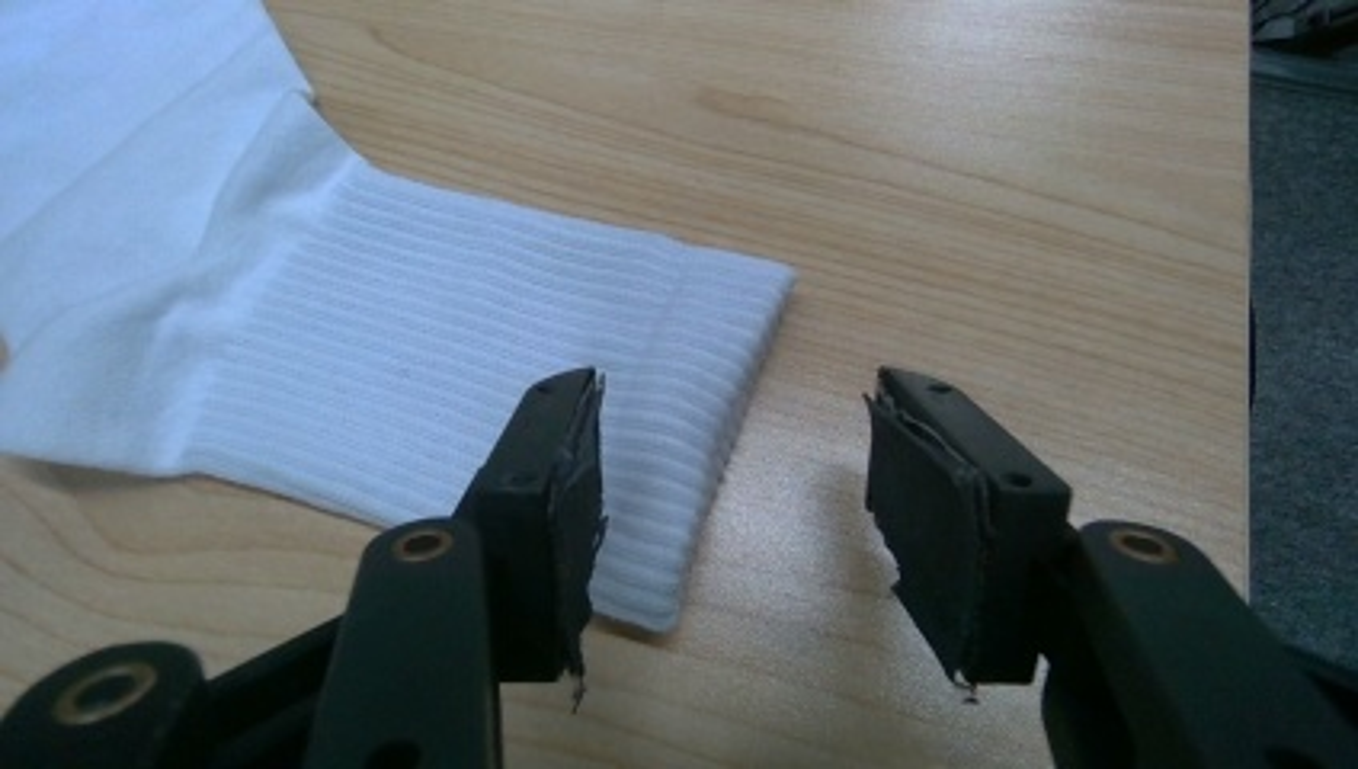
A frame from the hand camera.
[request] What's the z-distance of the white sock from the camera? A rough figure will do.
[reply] ~15 centimetres
